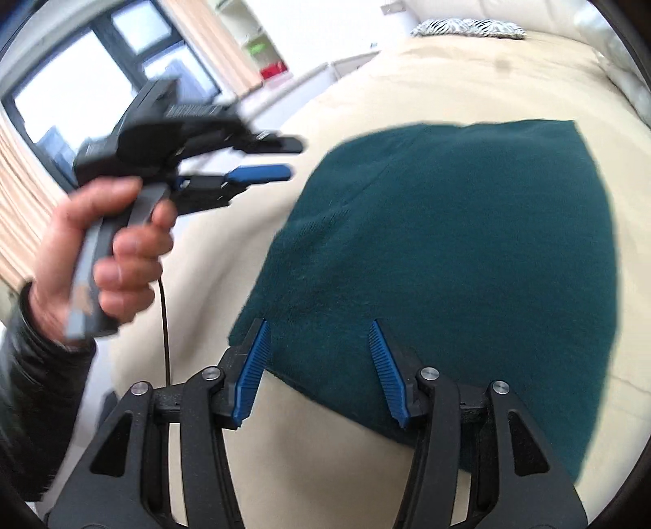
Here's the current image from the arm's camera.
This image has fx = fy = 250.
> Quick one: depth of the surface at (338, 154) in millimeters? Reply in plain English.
Its depth is about 224 mm.
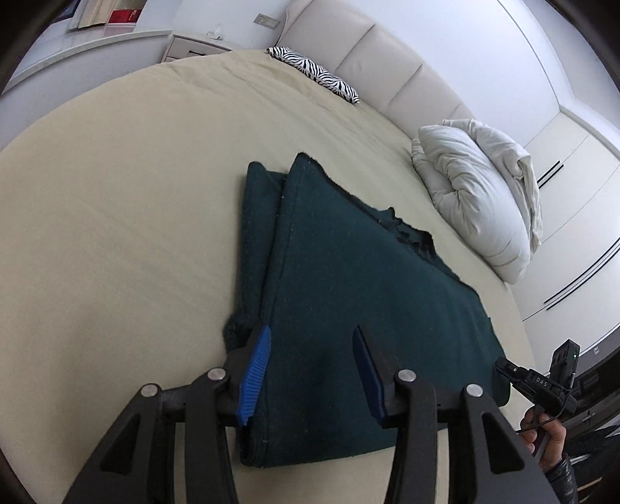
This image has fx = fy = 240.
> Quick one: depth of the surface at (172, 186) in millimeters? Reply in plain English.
Its depth is about 146 mm.
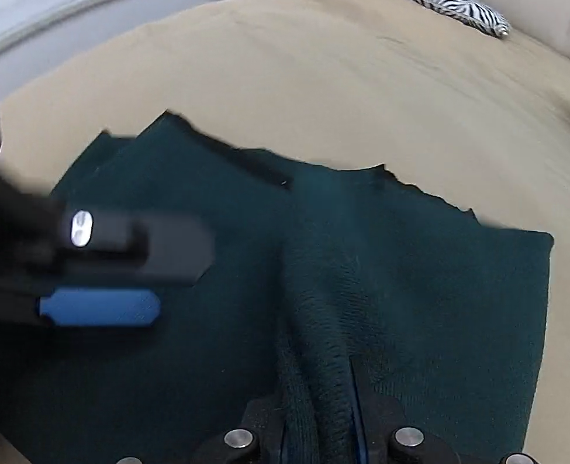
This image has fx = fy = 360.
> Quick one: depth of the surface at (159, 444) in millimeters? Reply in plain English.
Its depth is about 133 mm.
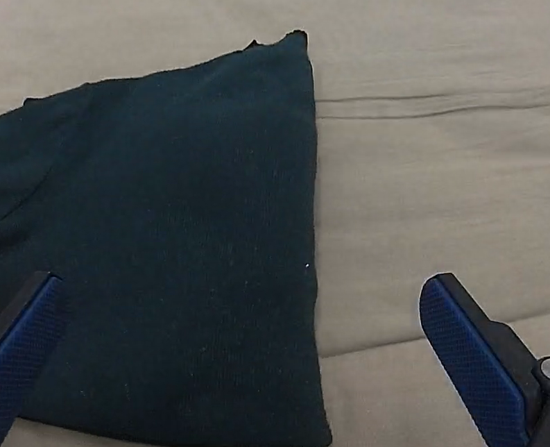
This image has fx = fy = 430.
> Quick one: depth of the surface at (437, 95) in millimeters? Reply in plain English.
Its depth is about 222 mm.
